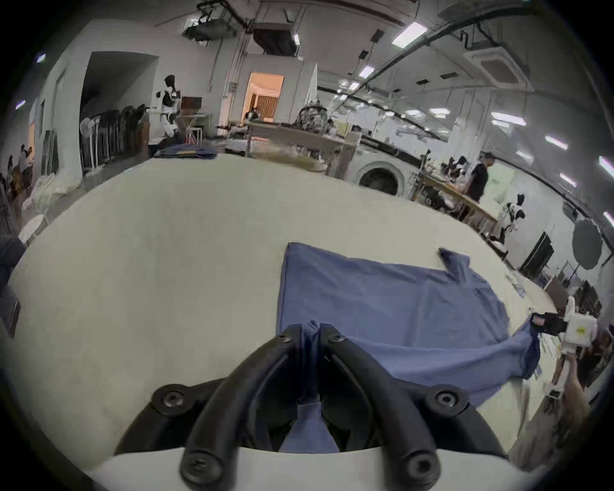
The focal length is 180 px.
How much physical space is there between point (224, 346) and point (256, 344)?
3.6cm

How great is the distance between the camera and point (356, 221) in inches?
19.91

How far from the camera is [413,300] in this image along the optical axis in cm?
29.5

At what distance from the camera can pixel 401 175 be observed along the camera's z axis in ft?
4.220

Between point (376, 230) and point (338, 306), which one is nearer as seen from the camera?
point (338, 306)

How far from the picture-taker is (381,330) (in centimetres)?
23.2

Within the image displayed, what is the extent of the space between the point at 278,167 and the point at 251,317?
2.401 feet

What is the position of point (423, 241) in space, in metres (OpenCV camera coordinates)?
(0.394, -0.017, 0.539)

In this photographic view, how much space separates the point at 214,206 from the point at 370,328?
0.393 m

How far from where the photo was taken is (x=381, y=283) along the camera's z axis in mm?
313

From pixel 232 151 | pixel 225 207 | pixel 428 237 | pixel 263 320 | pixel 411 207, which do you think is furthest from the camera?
pixel 232 151

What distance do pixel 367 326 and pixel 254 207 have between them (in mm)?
347

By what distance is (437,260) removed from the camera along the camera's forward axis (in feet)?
1.496

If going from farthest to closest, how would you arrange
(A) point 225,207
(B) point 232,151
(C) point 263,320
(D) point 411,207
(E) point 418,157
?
(B) point 232,151 → (E) point 418,157 → (D) point 411,207 → (A) point 225,207 → (C) point 263,320

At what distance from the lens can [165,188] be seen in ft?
1.266

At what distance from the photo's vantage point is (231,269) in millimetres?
255

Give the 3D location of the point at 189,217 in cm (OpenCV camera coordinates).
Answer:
(-24.1, -5.9, 32.1)

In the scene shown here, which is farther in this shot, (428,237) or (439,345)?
(428,237)

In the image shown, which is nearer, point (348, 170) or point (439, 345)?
point (439, 345)

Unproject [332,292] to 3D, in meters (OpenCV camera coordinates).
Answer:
(0.038, 0.071, 0.268)

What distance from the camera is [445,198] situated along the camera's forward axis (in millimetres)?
3512

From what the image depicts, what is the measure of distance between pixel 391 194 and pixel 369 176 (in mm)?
270

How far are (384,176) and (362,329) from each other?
142.0cm
